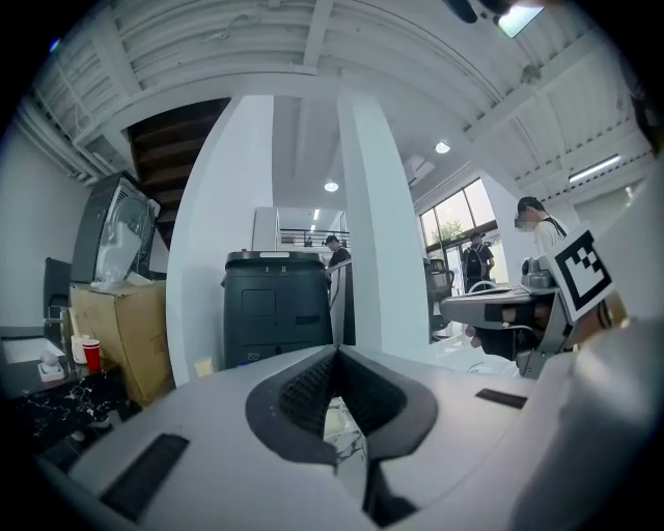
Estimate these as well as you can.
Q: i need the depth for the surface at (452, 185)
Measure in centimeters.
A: Looking through the camera, the surface at (452, 185) is about 446 centimeters away.
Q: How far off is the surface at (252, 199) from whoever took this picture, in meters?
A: The distance from the camera to the surface at (252, 199) is 1.62 meters.
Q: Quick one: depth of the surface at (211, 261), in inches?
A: In camera coordinates, the surface at (211, 261) has a depth of 31 inches.
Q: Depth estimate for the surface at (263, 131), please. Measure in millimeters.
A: In camera coordinates, the surface at (263, 131) has a depth of 1593 millimeters.
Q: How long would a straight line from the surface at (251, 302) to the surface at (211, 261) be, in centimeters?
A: As the crow flies, the surface at (251, 302) to the surface at (211, 261) is 41 centimeters.
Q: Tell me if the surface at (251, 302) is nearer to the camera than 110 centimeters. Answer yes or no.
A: Yes
